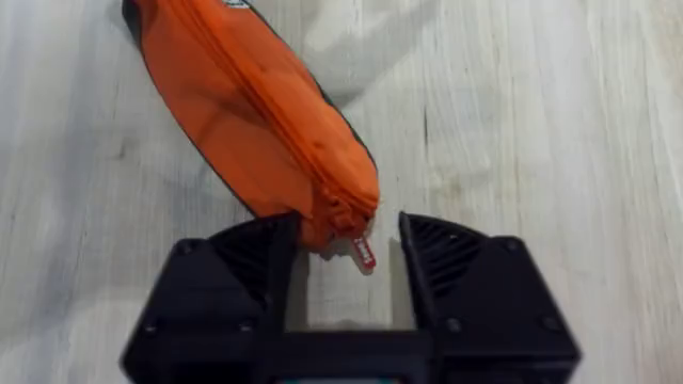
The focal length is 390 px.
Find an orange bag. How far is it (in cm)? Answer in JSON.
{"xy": [273, 138], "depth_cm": 20.3}
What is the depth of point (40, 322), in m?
0.240
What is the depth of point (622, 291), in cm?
26.9
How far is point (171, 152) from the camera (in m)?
0.269
